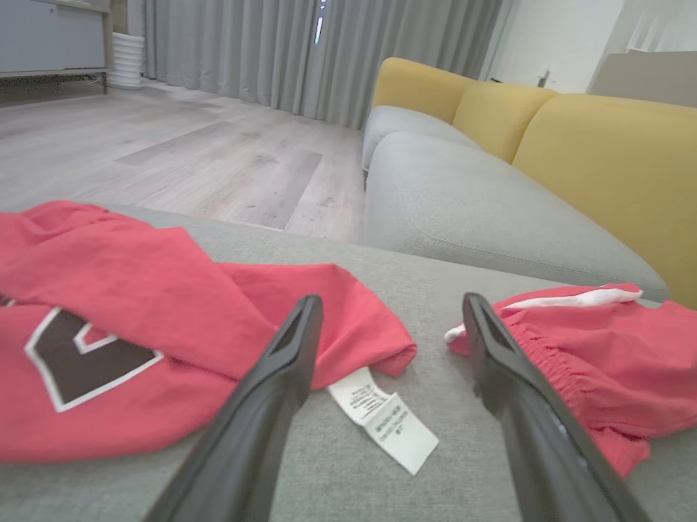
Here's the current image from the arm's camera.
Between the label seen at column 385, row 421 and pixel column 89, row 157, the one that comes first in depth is the label seen at column 385, row 421.
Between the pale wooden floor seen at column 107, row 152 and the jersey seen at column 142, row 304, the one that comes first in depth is the jersey.
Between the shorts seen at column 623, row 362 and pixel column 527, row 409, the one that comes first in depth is pixel column 527, row 409.
